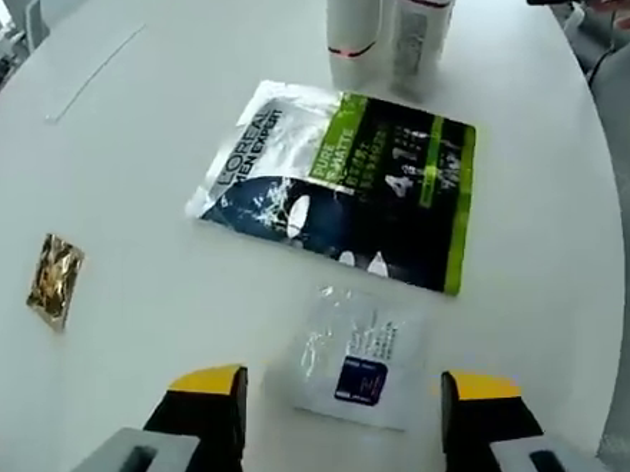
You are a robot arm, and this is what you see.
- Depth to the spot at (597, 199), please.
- approximately 6.2 in
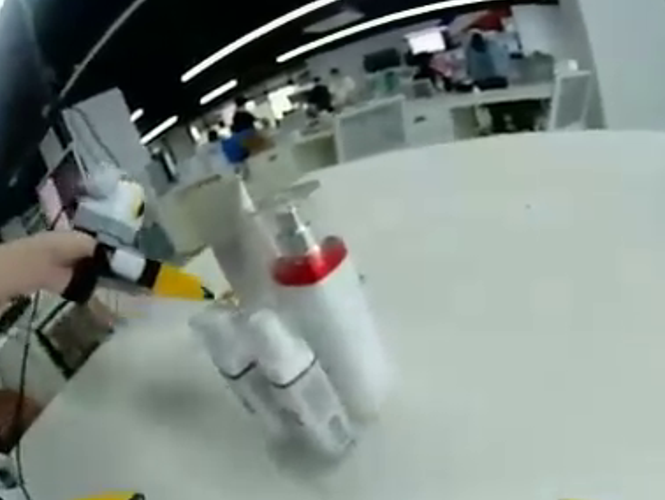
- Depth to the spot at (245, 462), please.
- approximately 9.6 in
